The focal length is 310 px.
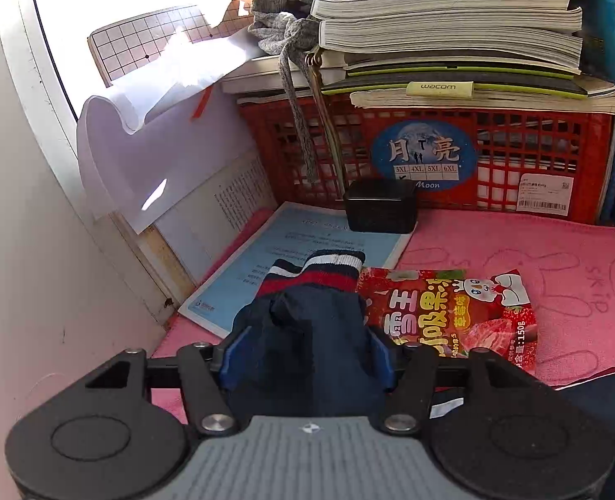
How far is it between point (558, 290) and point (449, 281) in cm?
9.7

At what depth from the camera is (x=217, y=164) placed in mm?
312

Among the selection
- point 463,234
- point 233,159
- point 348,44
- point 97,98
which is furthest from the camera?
point 233,159

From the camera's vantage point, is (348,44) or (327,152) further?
(327,152)

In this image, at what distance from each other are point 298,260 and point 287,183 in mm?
122

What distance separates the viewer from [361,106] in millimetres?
198

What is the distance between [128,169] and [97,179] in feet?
0.104

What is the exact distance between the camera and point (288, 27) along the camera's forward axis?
0.239 metres

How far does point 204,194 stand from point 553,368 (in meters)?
0.335

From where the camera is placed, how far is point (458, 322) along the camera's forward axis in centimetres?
17.4

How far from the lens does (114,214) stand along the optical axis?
224 millimetres

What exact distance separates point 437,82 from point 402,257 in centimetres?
15.5

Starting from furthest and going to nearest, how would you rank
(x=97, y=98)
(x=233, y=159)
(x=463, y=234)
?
(x=233, y=159), (x=463, y=234), (x=97, y=98)

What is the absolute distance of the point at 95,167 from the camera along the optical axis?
19.9cm

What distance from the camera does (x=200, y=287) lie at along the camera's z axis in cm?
30.1

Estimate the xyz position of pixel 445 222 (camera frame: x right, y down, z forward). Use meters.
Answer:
(0.133, -0.028, 0.281)

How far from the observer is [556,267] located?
19.8 centimetres

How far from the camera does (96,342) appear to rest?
207 millimetres

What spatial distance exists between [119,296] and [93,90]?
0.185m

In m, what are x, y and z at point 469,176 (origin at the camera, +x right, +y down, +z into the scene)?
(0.154, -0.071, 0.264)

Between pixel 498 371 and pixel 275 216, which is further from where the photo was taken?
pixel 275 216

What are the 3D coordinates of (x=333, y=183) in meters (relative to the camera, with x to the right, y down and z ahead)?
(0.029, -0.074, 0.342)

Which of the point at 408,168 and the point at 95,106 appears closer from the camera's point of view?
the point at 95,106
